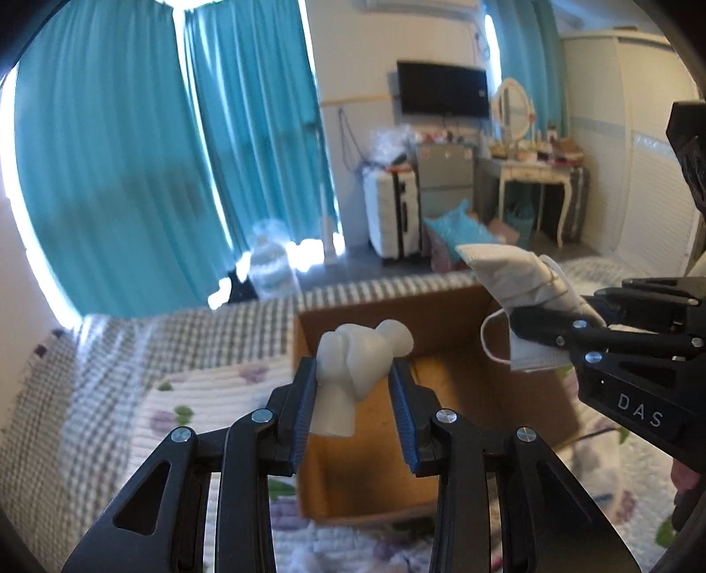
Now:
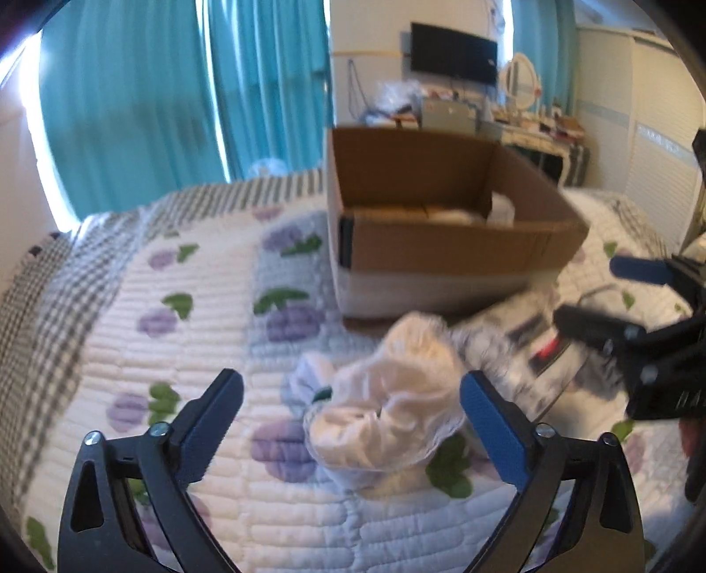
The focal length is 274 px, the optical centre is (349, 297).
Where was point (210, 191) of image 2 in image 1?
[197, 323]
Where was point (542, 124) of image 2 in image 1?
[539, 153]
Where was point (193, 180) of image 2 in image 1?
[192, 248]
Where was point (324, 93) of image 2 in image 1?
[317, 146]
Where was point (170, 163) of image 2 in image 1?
[168, 235]
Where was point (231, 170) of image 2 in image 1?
[232, 232]
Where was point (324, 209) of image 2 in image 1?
hidden
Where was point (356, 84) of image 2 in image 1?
[349, 134]
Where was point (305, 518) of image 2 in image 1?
out of view
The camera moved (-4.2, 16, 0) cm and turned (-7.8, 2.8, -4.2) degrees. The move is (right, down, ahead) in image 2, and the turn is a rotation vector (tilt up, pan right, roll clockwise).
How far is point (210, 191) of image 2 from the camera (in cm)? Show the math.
Same point in image 1: (197, 323)
Lens distortion: too large to triangulate
Depth by eye ≈ 41.9 cm
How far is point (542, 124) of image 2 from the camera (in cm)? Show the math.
Same point in image 1: (539, 153)
Lens distortion: too large to triangulate
Depth by eye ≈ 143.2 cm
